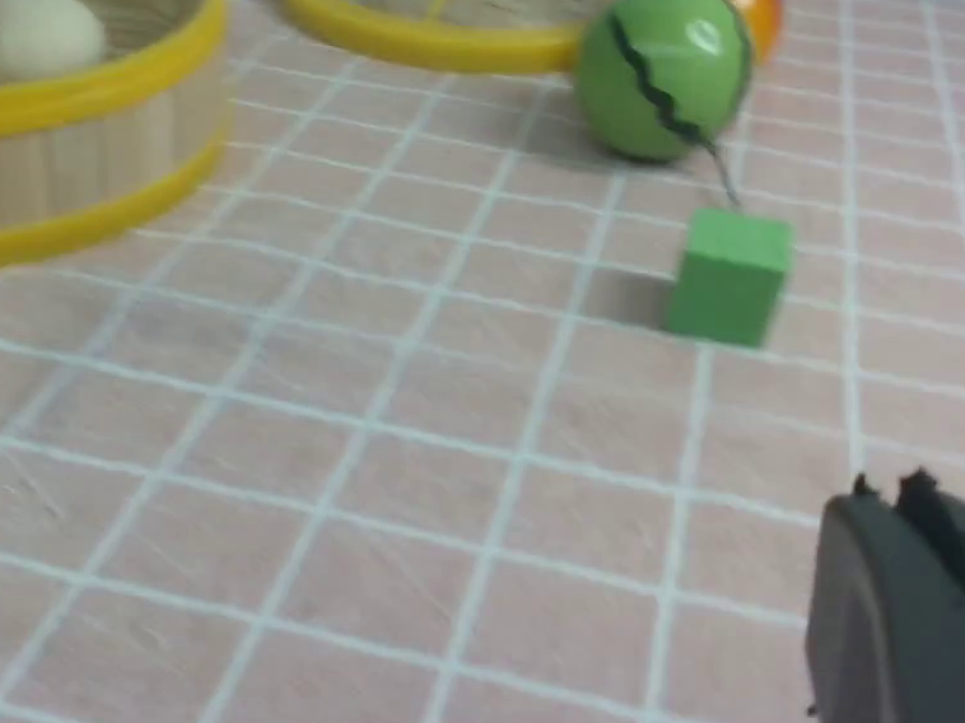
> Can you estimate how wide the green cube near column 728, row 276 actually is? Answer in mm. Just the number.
35
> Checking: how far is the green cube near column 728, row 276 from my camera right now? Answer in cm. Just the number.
38.3
